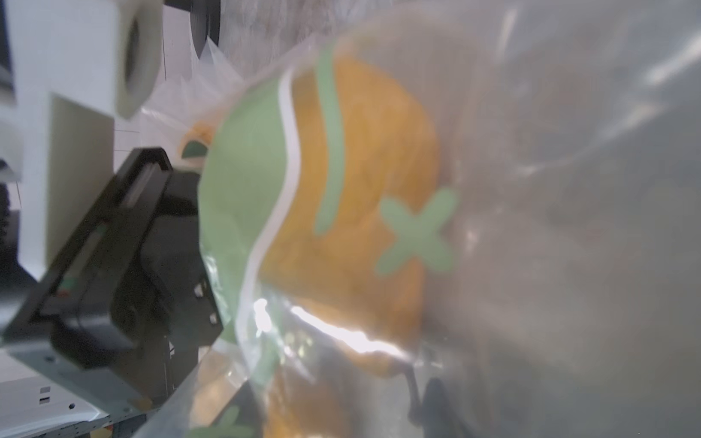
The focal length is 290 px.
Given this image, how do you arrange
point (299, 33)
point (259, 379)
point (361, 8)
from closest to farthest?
1. point (259, 379)
2. point (361, 8)
3. point (299, 33)

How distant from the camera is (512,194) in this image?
76mm

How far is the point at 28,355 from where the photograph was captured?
0.282 feet

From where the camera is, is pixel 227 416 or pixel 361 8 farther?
pixel 361 8

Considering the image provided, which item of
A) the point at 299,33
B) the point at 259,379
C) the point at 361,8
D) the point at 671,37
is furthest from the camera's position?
the point at 299,33

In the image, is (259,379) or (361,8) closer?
(259,379)

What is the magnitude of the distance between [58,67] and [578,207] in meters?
0.121

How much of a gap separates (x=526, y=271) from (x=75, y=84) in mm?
118

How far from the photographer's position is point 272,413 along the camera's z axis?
0.074 metres

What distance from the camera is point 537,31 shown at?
6.9 centimetres

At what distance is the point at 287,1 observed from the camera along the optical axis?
181mm

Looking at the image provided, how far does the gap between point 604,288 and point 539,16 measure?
2.29 inches

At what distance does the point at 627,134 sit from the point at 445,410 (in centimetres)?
7.3

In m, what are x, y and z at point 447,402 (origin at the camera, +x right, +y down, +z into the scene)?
(0.029, 0.051, 0.085)

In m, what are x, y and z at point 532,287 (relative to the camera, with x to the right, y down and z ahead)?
(0.046, 0.016, 0.074)

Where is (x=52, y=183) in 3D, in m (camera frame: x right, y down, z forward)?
(-0.089, -0.010, 0.083)

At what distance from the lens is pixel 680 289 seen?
5.4 cm

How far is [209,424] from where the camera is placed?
6.9 centimetres

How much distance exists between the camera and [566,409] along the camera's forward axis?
6.9 centimetres

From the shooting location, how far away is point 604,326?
6.3 cm

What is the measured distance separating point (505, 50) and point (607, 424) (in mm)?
83
